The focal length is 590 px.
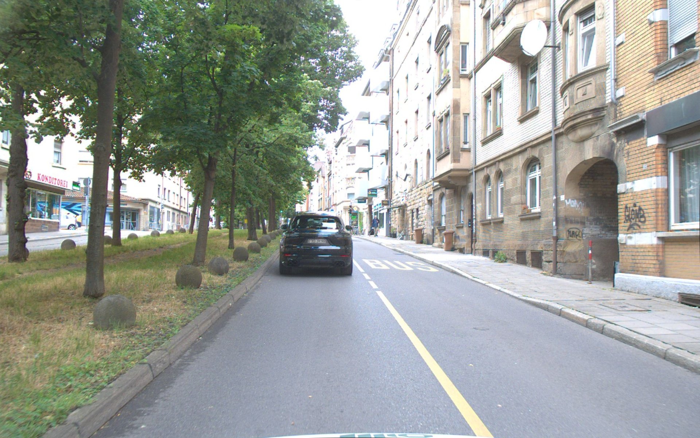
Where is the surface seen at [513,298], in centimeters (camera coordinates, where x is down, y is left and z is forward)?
(169, -335, 1252)

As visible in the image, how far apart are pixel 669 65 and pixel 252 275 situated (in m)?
9.79

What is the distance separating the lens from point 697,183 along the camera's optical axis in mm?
11486

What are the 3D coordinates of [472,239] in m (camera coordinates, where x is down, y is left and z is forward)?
(1.03, -5.23, 26.40)

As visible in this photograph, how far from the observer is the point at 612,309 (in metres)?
9.97

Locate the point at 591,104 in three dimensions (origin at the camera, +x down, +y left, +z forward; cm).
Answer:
(-261, -580, 1449)

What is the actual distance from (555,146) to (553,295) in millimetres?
6111

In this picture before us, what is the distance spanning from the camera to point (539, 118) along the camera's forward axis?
1829cm

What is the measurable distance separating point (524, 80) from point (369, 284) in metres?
10.0

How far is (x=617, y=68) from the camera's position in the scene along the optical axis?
13.5m

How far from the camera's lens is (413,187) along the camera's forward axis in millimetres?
41024

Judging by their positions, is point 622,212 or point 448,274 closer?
point 622,212

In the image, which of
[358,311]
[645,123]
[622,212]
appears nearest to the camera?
[358,311]

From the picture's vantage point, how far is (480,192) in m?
24.6

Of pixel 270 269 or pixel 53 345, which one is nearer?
pixel 53 345

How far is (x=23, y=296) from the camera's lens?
921cm

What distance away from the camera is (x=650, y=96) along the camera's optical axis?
40.1 ft

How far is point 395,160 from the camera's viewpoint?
49510mm

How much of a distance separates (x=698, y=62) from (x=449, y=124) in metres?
16.9

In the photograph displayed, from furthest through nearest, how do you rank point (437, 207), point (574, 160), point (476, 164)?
point (437, 207), point (476, 164), point (574, 160)

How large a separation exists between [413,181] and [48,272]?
29.5m

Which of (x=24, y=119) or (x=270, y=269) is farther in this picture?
(x=270, y=269)

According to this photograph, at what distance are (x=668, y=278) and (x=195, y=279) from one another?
29.7ft
